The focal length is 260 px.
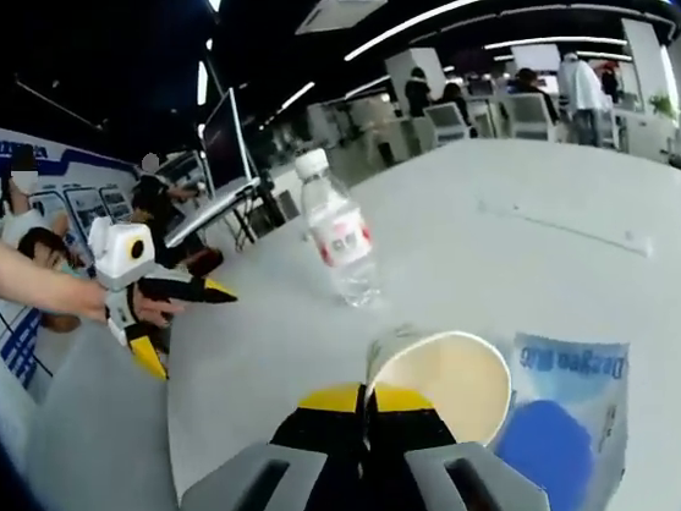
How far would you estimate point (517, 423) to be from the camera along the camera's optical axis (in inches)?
4.45

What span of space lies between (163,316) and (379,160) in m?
4.808

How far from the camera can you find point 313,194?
0.241 meters

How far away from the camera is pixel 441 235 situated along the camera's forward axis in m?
0.364

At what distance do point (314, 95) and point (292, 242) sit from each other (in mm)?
4916

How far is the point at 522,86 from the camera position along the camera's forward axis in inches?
63.43

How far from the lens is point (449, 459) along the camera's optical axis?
47mm

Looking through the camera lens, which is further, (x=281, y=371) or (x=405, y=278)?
(x=405, y=278)

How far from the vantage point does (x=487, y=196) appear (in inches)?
16.64

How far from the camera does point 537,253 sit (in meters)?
0.249

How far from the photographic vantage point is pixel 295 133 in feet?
14.981

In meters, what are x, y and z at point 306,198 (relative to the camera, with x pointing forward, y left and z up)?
(0.247, 0.034, 0.055)

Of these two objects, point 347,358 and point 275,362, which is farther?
point 275,362

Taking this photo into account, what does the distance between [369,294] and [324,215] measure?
0.356 ft

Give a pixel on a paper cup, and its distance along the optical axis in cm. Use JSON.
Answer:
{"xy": [445, 385], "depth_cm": 10.0}

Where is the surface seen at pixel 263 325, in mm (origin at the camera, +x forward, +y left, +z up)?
(337, 107, -95)

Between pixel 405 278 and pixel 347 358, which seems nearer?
pixel 347 358

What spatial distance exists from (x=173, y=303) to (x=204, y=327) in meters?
0.119
